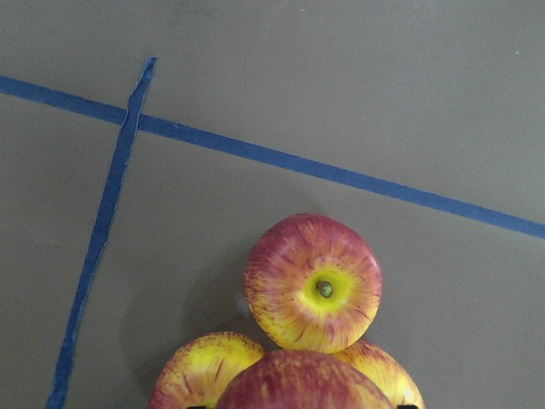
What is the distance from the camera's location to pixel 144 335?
235 millimetres

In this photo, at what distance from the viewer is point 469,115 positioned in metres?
0.27

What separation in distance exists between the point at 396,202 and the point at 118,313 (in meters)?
0.19

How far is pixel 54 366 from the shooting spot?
22.8 cm

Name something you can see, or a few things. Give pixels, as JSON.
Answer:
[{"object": "held apple", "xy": [302, 386]}]

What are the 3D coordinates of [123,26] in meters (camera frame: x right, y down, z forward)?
(-0.089, -0.107, 0.236)

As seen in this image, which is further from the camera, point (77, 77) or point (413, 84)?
point (413, 84)

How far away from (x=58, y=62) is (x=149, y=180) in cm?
8.6

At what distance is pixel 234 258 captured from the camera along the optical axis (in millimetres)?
244

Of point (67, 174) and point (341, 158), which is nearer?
point (67, 174)

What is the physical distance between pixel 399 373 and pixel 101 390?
0.561 ft

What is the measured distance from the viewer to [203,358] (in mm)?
197

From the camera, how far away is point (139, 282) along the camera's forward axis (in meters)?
0.24

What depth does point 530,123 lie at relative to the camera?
27.7 cm

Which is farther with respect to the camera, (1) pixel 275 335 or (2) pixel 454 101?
(2) pixel 454 101

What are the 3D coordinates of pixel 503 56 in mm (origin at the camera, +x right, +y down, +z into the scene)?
(161, -104, 274)

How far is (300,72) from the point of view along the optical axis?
0.826ft

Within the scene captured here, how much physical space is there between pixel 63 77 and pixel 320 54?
0.513 ft
